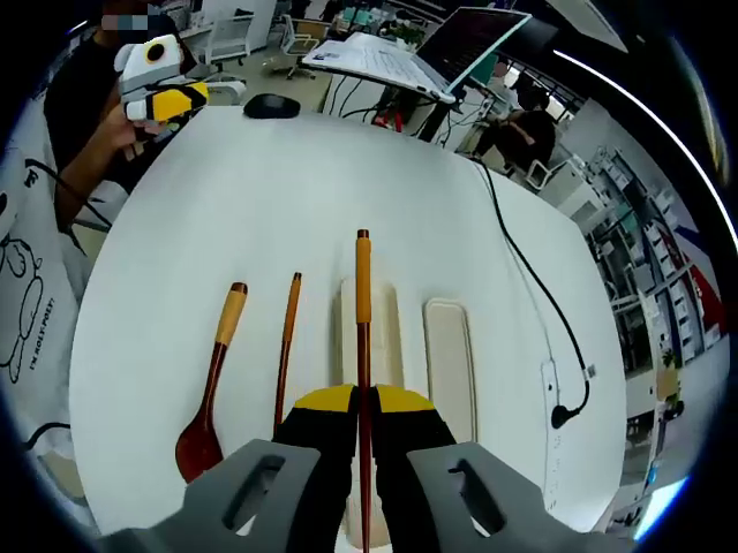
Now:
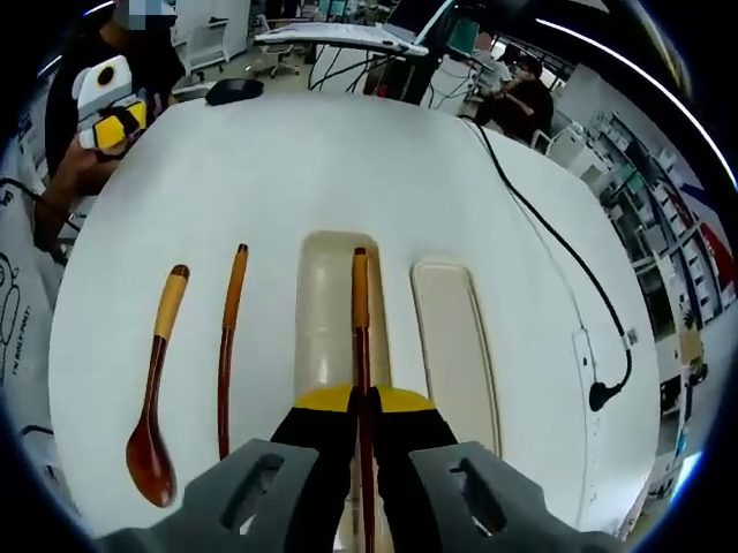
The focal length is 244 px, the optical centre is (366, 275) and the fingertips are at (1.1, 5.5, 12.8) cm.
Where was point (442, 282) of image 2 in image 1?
[445, 318]
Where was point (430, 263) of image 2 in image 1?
[437, 301]
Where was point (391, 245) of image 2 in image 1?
[407, 284]
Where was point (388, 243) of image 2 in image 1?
[404, 282]
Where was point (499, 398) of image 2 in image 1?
[479, 416]
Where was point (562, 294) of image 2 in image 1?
[537, 329]
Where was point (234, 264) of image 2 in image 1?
[291, 289]
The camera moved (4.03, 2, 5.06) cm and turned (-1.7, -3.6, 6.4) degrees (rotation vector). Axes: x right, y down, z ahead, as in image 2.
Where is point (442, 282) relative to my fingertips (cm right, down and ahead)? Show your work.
Match in image 1: (445, 318)
Lens distortion: too large to triangulate
Depth ≈ 18.8 cm
Right of the camera = (x - centre x) · depth / focal length = (442 - 366) · 18.8 / 244 = 5.9 cm
Down from the camera = (y - centre y) · depth / focal length = (282 - 275) · 18.8 / 244 = 0.5 cm
From the fingertips = (right, down, depth) - fingertips = (5.9, 0.5, 18.8) - (1.1, 5.5, 12.8) = (4.8, -5.0, 6.0) cm
Between the fingers? no
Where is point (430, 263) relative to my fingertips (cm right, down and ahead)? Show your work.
Match in image 1: (437, 301)
Lens distortion: small
Corrected for the turn = (437, 301) rotated by (1.7, 3.6, -6.4) degrees = (456, 285)
Disparity in x = 456 - 430 = 26 px
Pixels from centre = 456 - 366 = 90 px
Depth = (focal length · move right - pixels from centre · move ahead) / disparity = (244 · 4.03 - 90 · 5.06) / 26 = (983.32 - 455.4) / 26 = 527.92 / 26 = 20.3 cm
Right of the camera ≈ 5.5 cm
Down from the camera ≈ -1.1 cm
From the fingertips = (right, down, depth) - fingertips = (5.5, -1.1, 20.3) - (1.1, 5.5, 12.8) = (4.4, -6.6, 7.5) cm
Between the fingers? no
